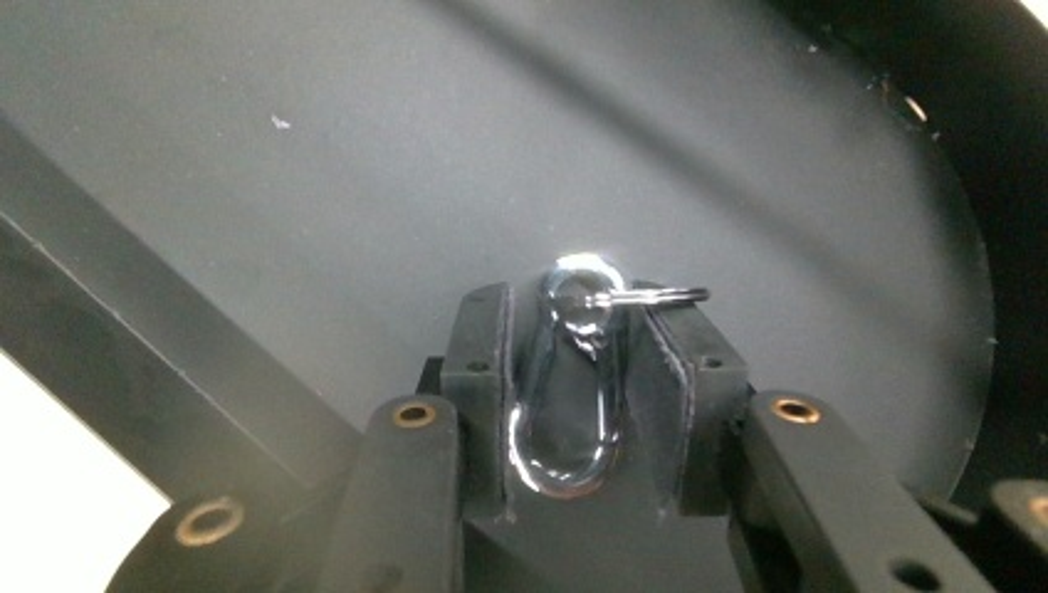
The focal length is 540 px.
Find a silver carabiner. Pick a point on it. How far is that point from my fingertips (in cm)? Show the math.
Where the fingertips would meet: pixel (565, 327), depth ≈ 11.2 cm
Silver carabiner: pixel (584, 297), depth ≈ 9.5 cm
Forward = object depth - fingertip depth = 9.5 - 11.2 = -1.7 cm
Right of the fingertips ≈ 0.2 cm
Down from the fingertips ≈ -0.6 cm
Total distance = √(forward² + right² + down²) = √((-1.7)² + 0.2² + (-0.6)²) = 1.8 cm
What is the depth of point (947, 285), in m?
0.115
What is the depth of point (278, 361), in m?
0.117
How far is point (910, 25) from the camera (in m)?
0.106
